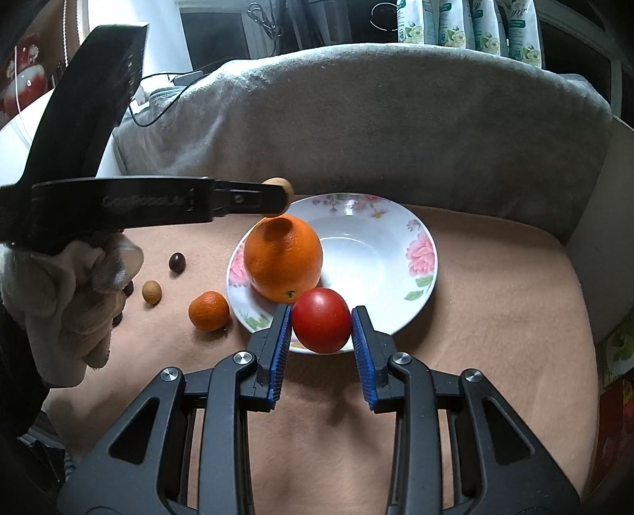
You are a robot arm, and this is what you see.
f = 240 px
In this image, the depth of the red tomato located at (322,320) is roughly 10.5 cm.
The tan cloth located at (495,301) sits 16.3 cm from the camera.
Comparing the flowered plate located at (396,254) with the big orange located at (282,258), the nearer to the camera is the big orange.
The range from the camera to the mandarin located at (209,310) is 18.1 cm.
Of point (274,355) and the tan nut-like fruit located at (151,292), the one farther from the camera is the tan nut-like fruit located at (151,292).
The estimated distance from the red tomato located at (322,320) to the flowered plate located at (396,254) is 12.5 cm.
